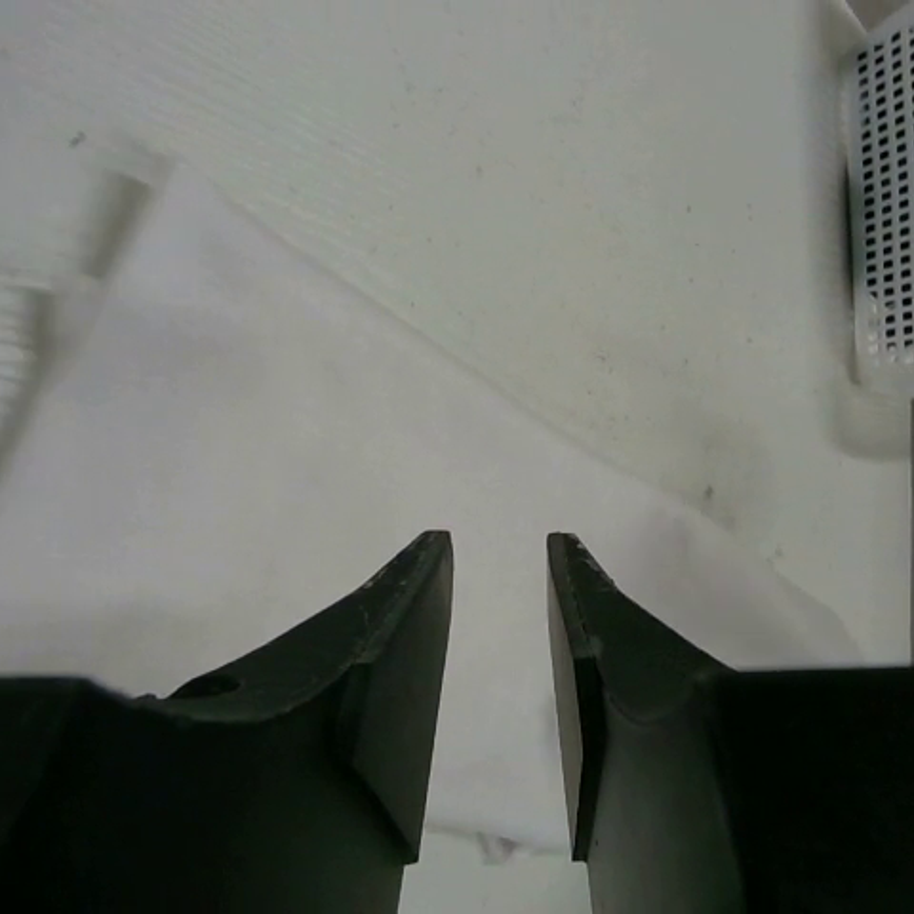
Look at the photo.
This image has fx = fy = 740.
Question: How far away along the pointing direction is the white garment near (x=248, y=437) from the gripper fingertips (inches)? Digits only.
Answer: 2.7

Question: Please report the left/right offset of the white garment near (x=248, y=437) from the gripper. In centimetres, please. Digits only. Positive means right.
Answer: -7.8

